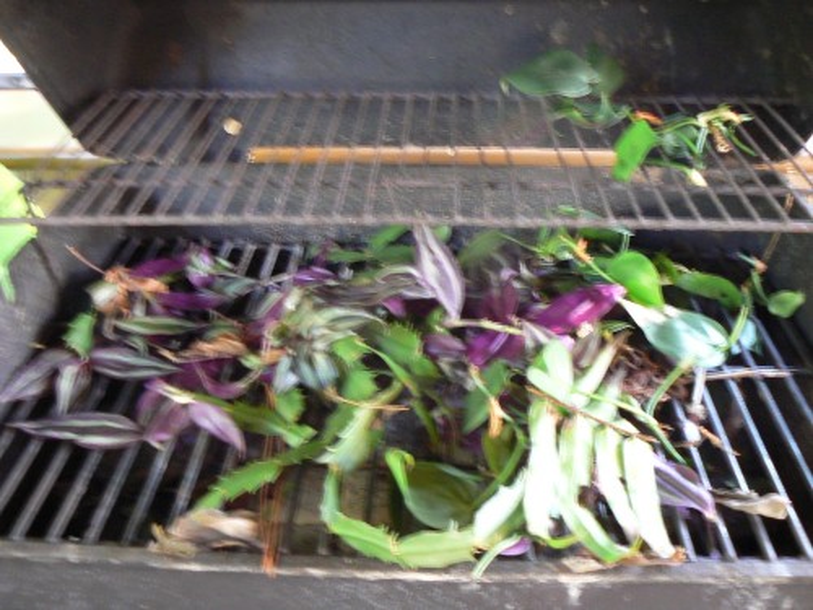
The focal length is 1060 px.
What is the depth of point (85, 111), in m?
0.718
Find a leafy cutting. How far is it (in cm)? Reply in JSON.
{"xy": [643, 129], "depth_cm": 63.4}
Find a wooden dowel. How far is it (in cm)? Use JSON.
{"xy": [436, 156], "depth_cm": 76.1}
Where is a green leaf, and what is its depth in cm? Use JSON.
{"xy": [389, 542], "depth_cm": 56.0}
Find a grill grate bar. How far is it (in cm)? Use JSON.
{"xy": [737, 475], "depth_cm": 62.2}
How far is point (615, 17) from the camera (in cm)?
69.0
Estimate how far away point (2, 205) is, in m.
0.632
